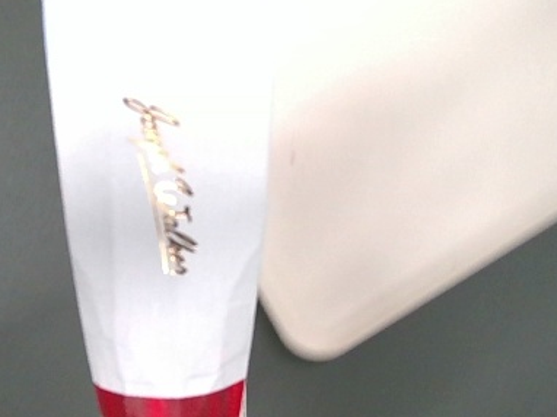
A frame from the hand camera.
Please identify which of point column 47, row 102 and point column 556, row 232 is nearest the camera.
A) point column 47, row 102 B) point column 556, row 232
A) point column 47, row 102
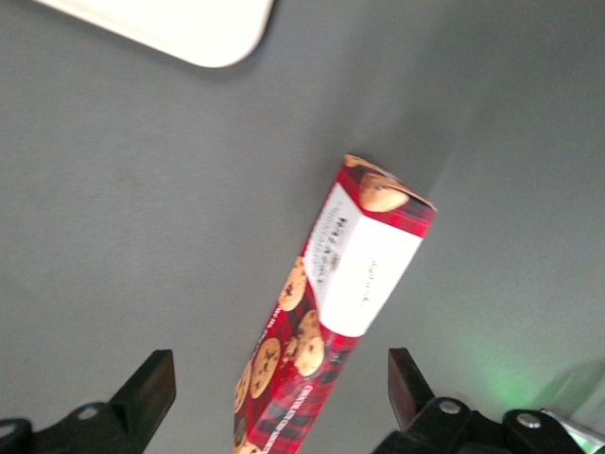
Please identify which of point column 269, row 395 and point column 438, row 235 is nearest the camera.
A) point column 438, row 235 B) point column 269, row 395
B) point column 269, row 395
